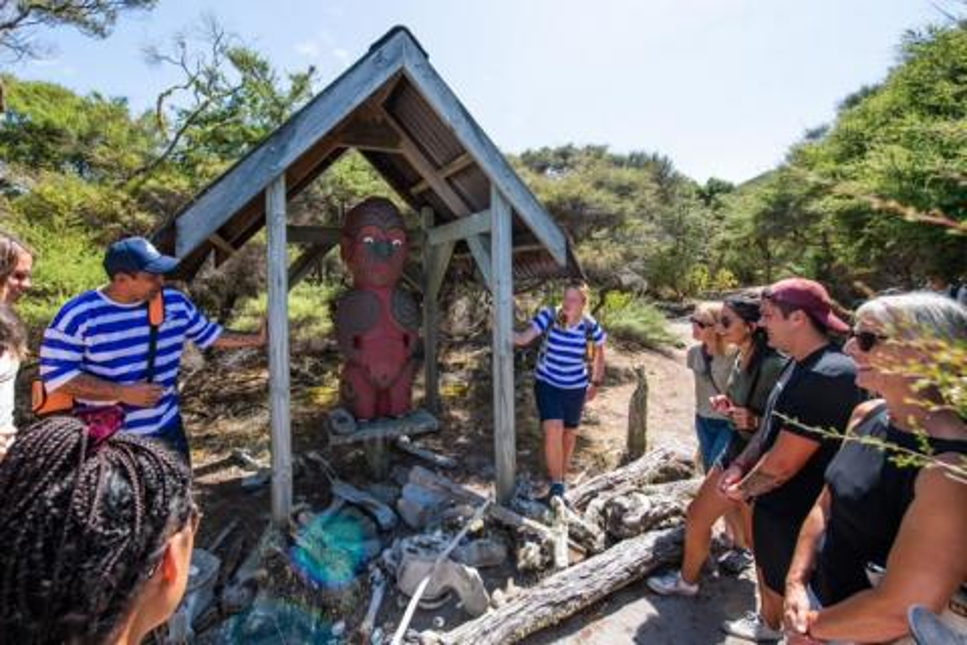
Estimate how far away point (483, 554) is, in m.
3.74
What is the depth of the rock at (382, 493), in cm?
463.3
